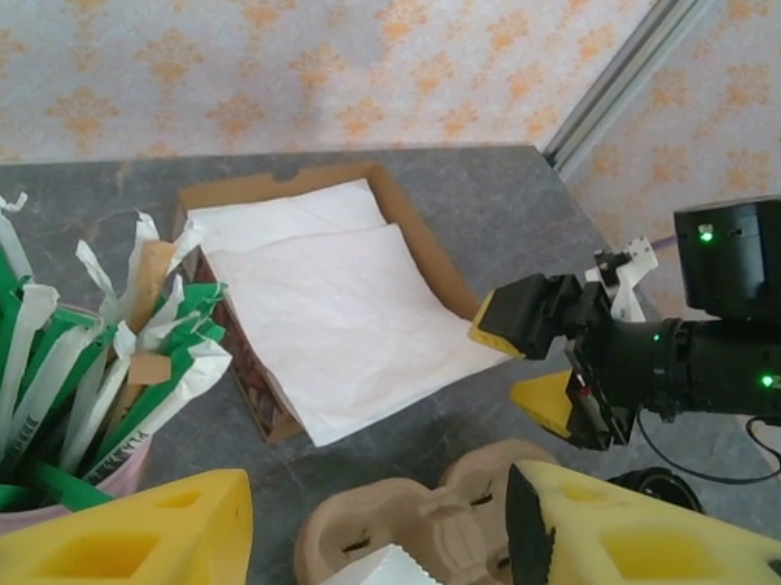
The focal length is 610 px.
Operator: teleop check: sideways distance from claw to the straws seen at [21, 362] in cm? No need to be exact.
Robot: 14 cm to the left
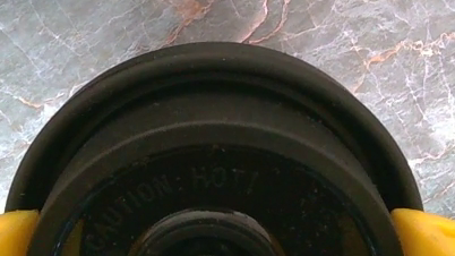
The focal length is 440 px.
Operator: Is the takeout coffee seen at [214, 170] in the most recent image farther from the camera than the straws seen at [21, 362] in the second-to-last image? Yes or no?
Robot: no
